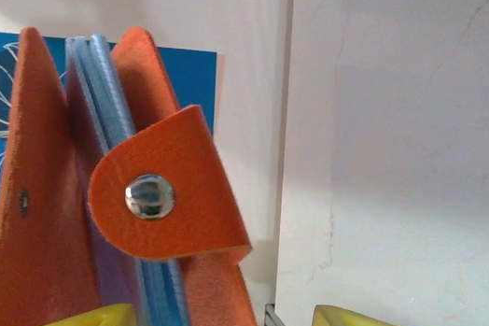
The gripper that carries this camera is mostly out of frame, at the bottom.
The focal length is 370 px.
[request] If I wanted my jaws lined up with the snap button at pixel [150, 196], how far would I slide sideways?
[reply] Maybe 1.6 cm left.
